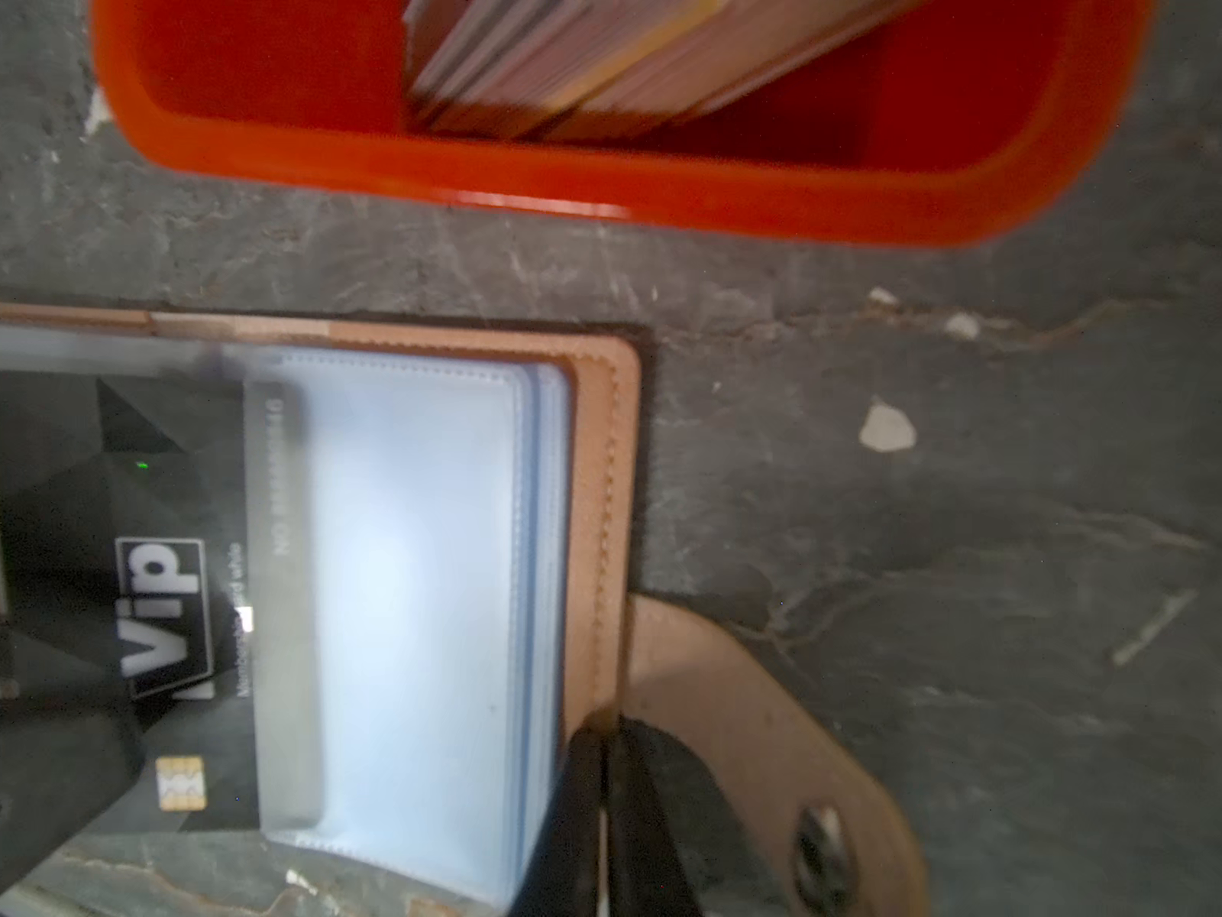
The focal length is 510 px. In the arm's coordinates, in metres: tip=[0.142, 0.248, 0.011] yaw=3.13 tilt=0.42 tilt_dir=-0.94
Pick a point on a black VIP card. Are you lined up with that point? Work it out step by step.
Black VIP card: at (115, 456)
Where the gripper would land: (605, 740)
Offset right in the picture ≈ -0.084 m
Offset up in the picture ≈ 0.051 m
Picture right, in the arm's axes = (cos(yaw), sin(yaw)) = (cos(3.13), sin(3.13)) = (-1.000, 0.012)
Picture up, in the arm's axes = (-sin(yaw), cos(yaw)) = (-0.012, -1.000)
Move = offset right × picture right + offset up × picture up = -0.084 × (-1.000, 0.012) + 0.051 × (-0.012, -1.000) = (0.083, -0.052) m
Target = tip + move = (0.142, 0.248) + (0.083, -0.052) = (0.225, 0.196) m
Distance to move = √(0.083² + (-0.052)²) = 0.098 m
Lined up (within 0.02 m)? 0.098 ≥ 0.02, so no
